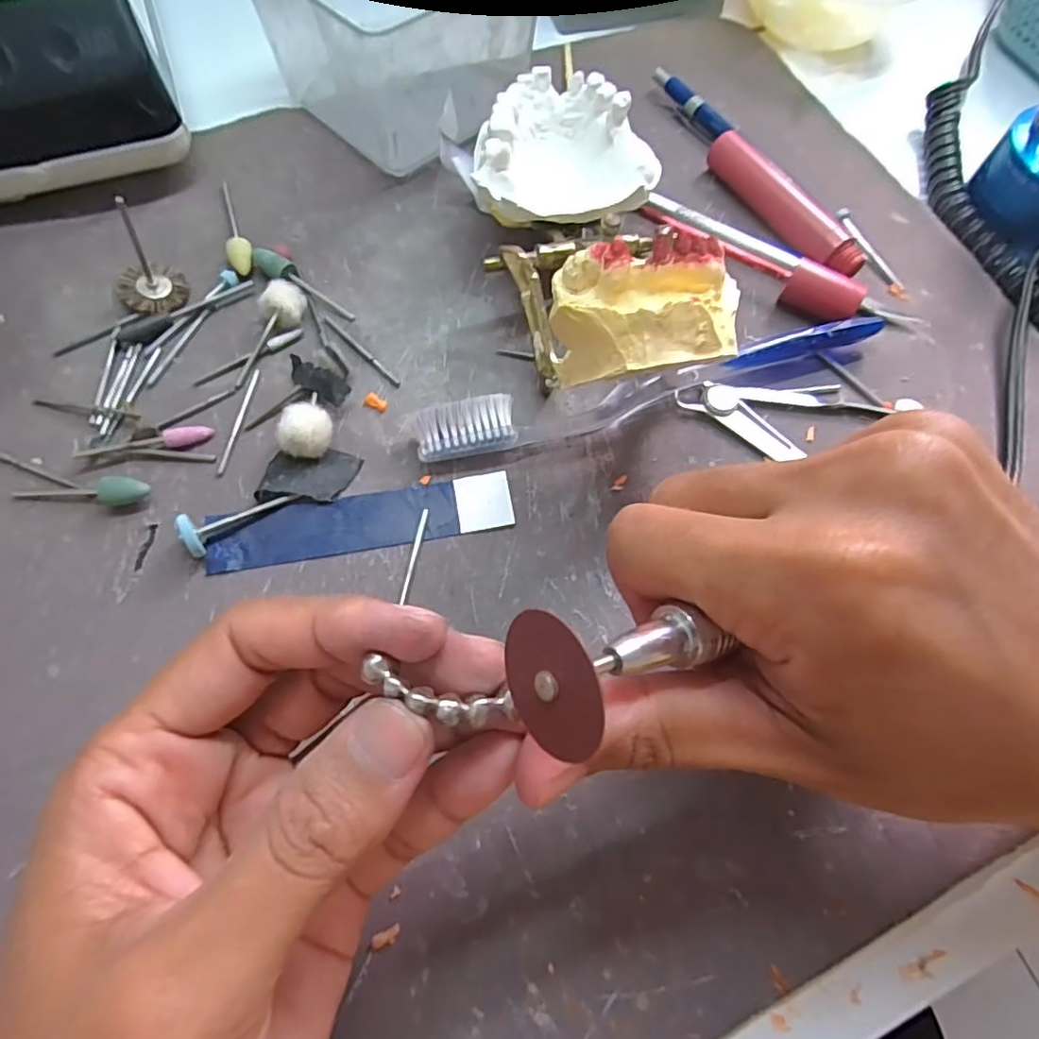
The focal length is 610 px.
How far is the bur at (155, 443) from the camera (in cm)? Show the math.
Opposite edges: (79, 451), (211, 439)
True span parallel to the image plane ≈ 4.7 cm
Span in pixels = sqrt((211 - 79)^2 + (451 - 439)^2) = 133 px
Distance = focal length * true span / span in pixels = 610 * 4.7 / 133 = 21.6 cm
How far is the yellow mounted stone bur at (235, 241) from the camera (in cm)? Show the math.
Opposite edges: (225, 181), (231, 269)
True span parallel to the image plane ≈ 3.6 cm
Span in pixels = sqrt((231 - 225)^2 + (269 - 181)^2) = 88 px
Distance = focal length * true span / span in pixels = 610 * 3.6 / 88 = 25.0 cm
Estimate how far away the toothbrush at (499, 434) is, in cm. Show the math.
Opposite edges: (411, 428), (876, 333)
True span parallel to the image plane ≈ 18.0 cm
Span in pixels = sqrt((876 - 411)^2 + (428 - 333)^2) = 475 px
Distance = focal length * true span / span in pixels = 610 * 18.0 / 475 = 23.1 cm
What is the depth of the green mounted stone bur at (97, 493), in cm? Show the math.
Opposite edges: (12, 493), (150, 493)
True span parallel to the image plane ≈ 4.7 cm
Span in pixels = 150 - 12 = 138 px
Distance = focal length * true span / span in pixels = 610 * 4.7 / 138 = 20.8 cm
